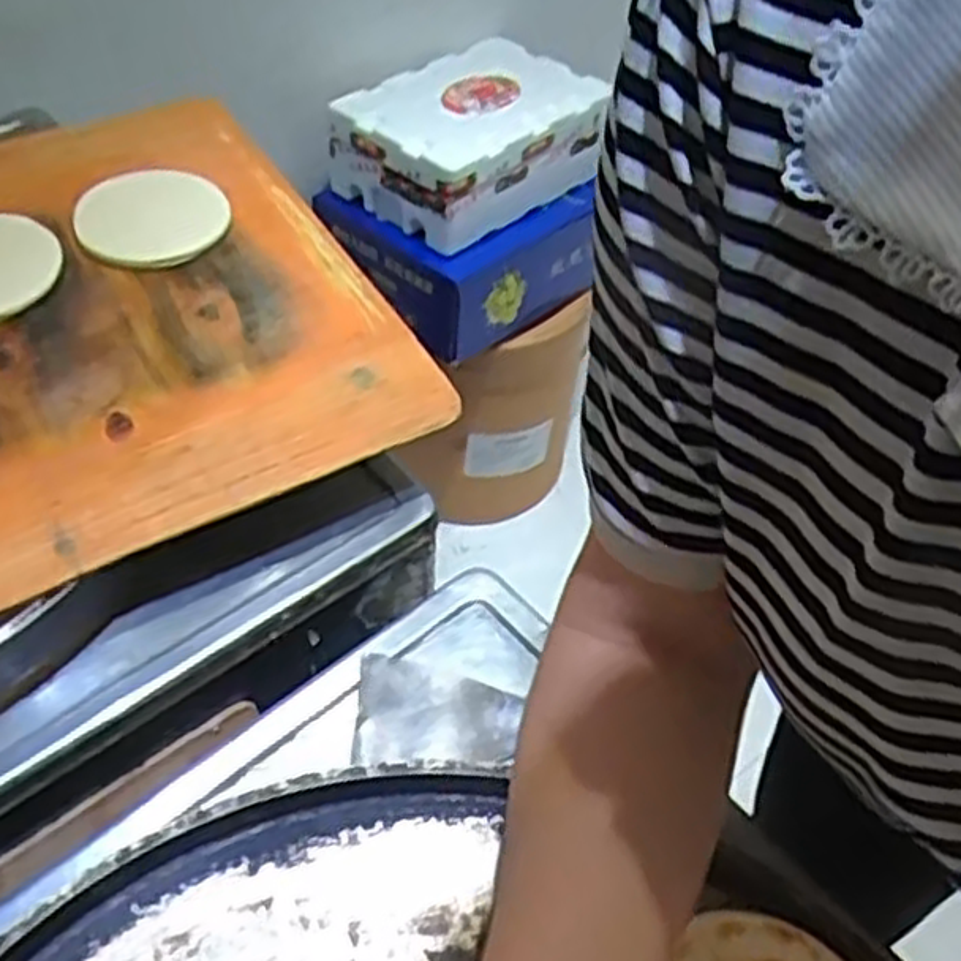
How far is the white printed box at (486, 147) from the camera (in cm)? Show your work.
Endpoints: (335, 192), (609, 84)
Actual size: about 39.1 cm
Size in pixels = sqrt((609 - 335)^2 + (192 - 84)^2) = 295 px
Focal length: about 1030 px
Distance from the camera = focal length * actual size / size in pixels = 1030 * 39.1 / 295 = 136.5 cm
